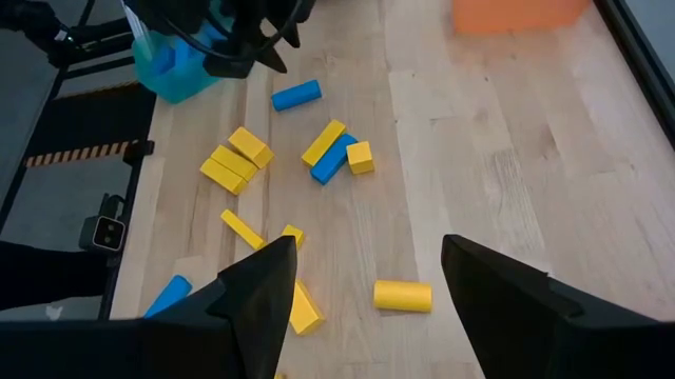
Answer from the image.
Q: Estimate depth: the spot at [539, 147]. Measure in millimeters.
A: 417 millimeters.
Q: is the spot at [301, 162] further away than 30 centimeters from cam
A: Yes.
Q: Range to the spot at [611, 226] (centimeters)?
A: 36.4 centimeters.
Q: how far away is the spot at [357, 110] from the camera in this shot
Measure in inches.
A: 19.8 inches.
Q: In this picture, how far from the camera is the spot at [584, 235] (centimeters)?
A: 36.6 centimeters.
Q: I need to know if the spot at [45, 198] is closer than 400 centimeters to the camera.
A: Yes.
